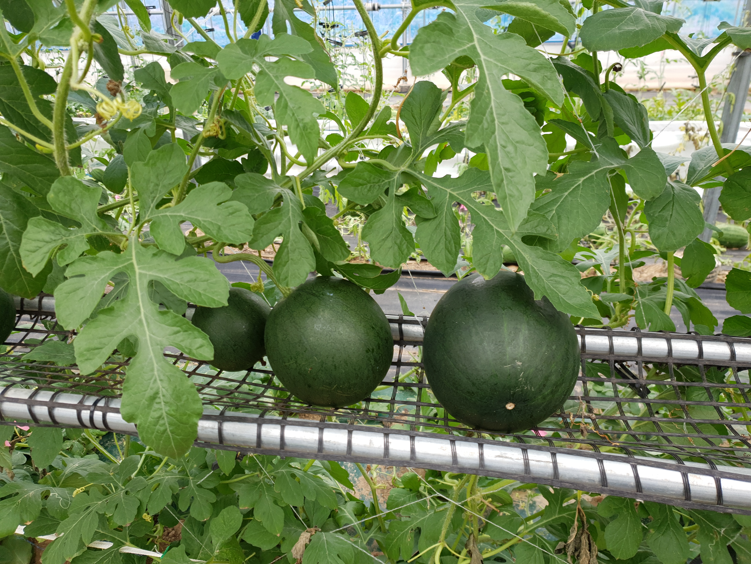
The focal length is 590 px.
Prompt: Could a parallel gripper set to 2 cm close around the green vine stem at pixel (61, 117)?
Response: yes

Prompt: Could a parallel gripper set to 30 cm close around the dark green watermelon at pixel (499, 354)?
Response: yes

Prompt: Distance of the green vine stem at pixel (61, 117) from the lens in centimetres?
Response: 52.6

